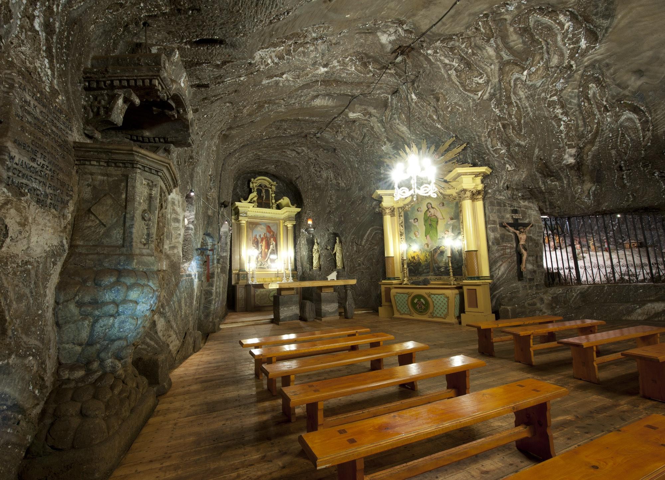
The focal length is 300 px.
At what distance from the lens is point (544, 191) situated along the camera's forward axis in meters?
7.29

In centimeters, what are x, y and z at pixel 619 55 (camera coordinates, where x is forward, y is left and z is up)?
(502, -480, 309)

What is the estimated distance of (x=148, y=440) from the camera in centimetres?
201

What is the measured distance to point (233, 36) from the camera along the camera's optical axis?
3717 millimetres

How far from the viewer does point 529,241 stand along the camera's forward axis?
718 centimetres

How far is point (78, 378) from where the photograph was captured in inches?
74.9

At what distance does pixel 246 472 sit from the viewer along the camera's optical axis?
1646mm

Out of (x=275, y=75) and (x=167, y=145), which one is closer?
(x=167, y=145)

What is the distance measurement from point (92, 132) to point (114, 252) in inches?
37.9

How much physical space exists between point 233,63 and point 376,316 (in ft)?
21.8

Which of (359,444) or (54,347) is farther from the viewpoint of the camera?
(54,347)

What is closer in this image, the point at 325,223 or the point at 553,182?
the point at 553,182

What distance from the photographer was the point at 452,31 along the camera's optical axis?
17.3 feet

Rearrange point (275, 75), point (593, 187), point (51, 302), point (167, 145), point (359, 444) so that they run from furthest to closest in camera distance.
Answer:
1. point (593, 187)
2. point (275, 75)
3. point (167, 145)
4. point (51, 302)
5. point (359, 444)

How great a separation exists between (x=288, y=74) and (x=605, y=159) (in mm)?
7208

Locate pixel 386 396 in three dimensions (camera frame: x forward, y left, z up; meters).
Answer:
(2.61, -0.47, -1.36)

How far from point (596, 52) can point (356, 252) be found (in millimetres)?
7182

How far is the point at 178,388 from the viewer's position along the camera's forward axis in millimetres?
2994

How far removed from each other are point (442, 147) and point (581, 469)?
23.3 ft

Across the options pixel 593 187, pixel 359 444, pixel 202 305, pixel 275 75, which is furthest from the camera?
pixel 593 187

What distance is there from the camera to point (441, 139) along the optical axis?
748cm

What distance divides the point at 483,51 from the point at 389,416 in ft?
21.1

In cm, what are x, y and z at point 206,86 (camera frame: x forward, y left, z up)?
(442, 186, 226)
